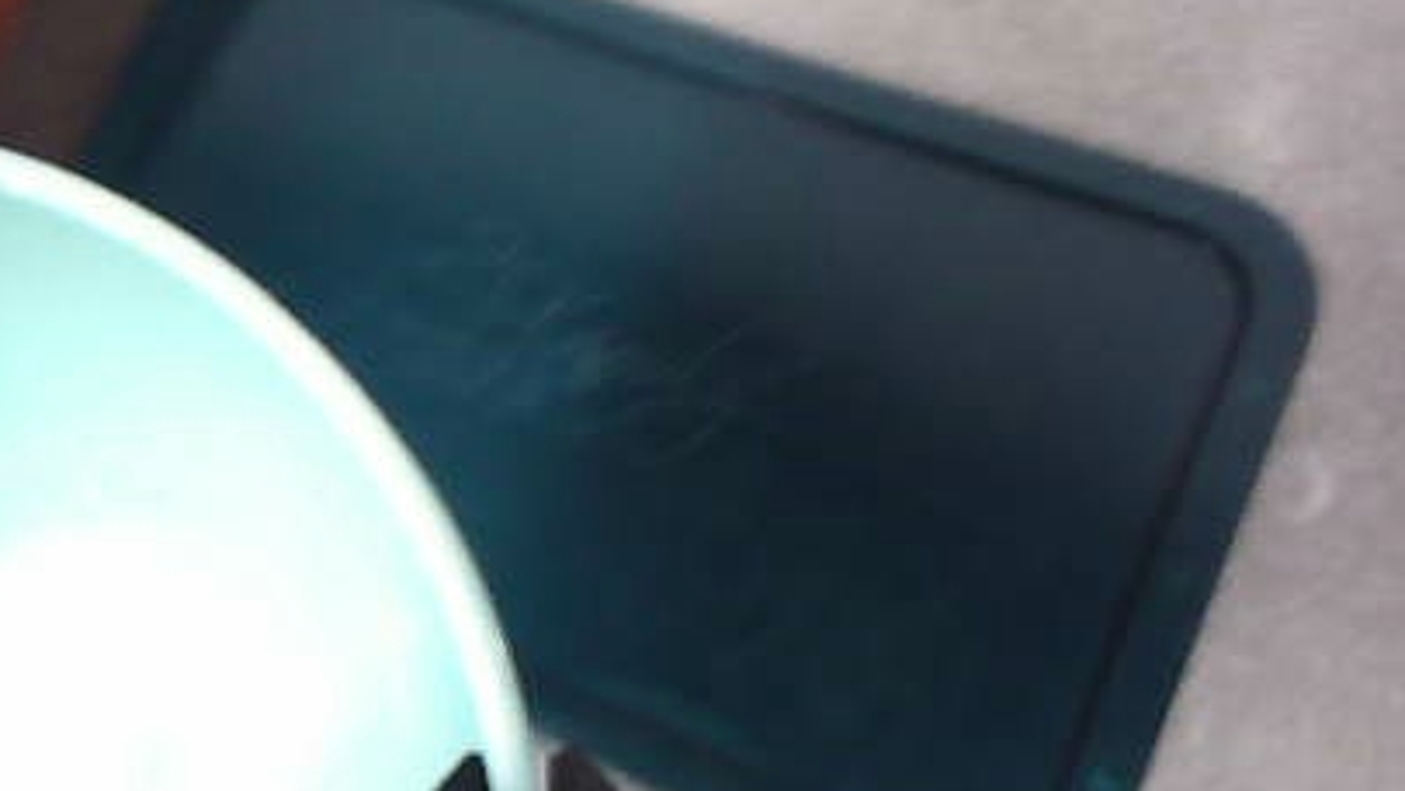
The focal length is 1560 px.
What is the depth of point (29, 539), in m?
0.172
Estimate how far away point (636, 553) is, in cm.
33.2
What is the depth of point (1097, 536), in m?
0.316
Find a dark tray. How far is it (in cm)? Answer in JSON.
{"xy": [841, 407], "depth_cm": 33.1}
